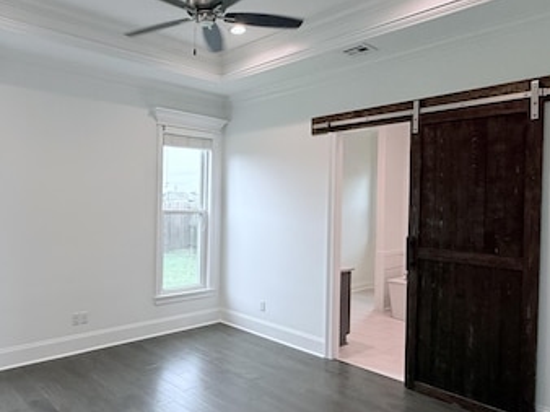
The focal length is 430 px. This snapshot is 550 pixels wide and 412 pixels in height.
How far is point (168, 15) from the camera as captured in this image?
11.7ft

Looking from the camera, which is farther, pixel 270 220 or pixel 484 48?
pixel 270 220

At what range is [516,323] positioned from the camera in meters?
3.51

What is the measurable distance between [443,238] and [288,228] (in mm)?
1559

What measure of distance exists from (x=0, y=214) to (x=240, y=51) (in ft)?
9.29

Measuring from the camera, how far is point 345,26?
373 centimetres

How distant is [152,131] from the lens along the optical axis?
15.1ft

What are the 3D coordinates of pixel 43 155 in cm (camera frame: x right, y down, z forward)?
(-216, -47, 366)

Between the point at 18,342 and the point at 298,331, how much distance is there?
2.78 meters

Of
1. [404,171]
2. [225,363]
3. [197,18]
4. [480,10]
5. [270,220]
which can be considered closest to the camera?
[197,18]

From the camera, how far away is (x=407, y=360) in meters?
3.98

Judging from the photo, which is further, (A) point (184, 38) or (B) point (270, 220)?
(B) point (270, 220)

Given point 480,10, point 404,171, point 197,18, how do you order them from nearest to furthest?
point 197,18
point 480,10
point 404,171

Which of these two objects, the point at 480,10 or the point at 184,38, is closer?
the point at 480,10

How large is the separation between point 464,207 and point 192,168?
2917mm

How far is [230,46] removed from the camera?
4.39 metres

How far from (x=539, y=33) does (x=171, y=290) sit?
398cm

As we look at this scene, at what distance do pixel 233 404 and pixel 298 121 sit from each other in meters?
2.89

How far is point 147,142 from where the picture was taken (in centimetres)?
454

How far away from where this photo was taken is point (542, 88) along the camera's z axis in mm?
3419

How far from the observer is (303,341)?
4.67m

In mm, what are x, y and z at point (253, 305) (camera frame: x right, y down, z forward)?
(-305, 1163, 5143)

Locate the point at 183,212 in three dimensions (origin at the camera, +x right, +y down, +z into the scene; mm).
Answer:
(-1135, 76, 5086)
